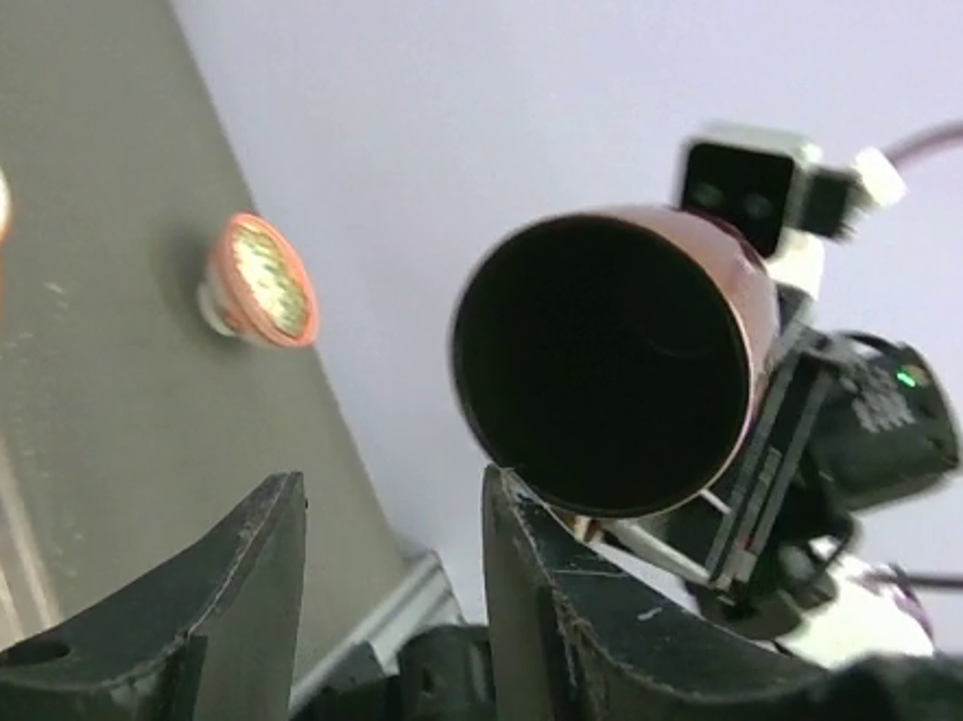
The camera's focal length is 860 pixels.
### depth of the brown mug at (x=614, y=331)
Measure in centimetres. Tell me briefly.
The distance from the camera to the brown mug at (x=614, y=331) is 23.8 centimetres.

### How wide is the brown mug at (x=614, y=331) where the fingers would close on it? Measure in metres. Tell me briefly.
Width-wise, the brown mug at (x=614, y=331) comes in at 0.064 metres.

